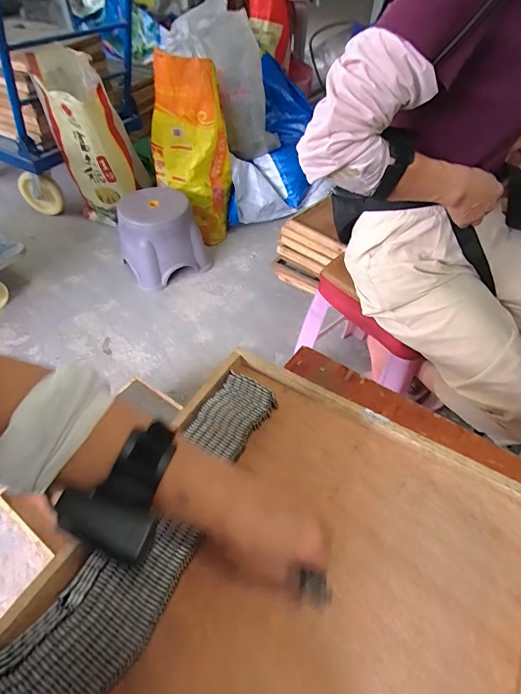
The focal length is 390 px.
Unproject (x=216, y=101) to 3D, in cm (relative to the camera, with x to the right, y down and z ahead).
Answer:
(-15.9, -88.1, 140.8)

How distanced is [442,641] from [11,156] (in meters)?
1.890

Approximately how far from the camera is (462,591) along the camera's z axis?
364 mm

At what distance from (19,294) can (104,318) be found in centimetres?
33.3

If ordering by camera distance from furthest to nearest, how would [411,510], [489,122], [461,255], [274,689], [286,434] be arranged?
[461,255], [489,122], [286,434], [411,510], [274,689]

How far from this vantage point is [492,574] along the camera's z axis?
0.371 metres

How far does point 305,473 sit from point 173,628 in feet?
0.616

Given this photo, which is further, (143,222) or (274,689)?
(143,222)

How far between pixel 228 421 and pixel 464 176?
0.463m

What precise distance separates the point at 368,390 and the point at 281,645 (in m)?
0.330

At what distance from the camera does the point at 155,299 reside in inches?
55.46

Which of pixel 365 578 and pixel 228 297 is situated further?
pixel 228 297

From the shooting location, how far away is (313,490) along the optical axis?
16.64 inches

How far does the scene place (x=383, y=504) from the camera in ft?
1.372

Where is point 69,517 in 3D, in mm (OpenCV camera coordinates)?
(-131, 117, 270)

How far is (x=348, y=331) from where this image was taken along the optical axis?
133.0 centimetres

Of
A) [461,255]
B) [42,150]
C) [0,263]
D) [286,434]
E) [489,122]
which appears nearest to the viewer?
[286,434]

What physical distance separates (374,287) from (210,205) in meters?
1.084

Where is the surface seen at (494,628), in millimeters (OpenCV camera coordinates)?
(206, 248, 345)

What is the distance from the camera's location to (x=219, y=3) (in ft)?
5.468

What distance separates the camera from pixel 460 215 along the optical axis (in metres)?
0.594

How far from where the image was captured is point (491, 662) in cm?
33.1

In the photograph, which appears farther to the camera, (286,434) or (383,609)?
(286,434)
